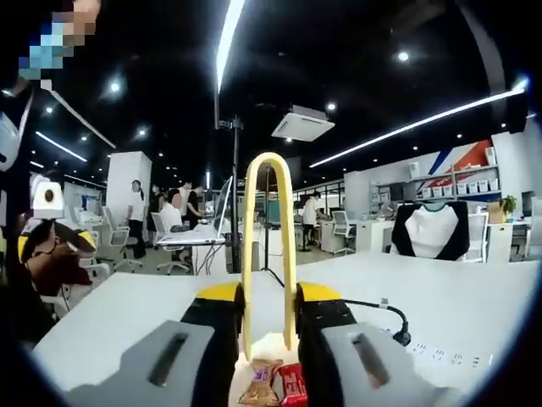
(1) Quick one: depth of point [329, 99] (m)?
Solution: 2.596
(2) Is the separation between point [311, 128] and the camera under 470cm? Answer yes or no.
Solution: yes
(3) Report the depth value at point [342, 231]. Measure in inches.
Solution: 134.9
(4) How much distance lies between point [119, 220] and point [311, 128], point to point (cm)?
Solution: 470.5
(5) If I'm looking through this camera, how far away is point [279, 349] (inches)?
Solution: 7.6
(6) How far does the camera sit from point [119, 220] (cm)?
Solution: 316.6
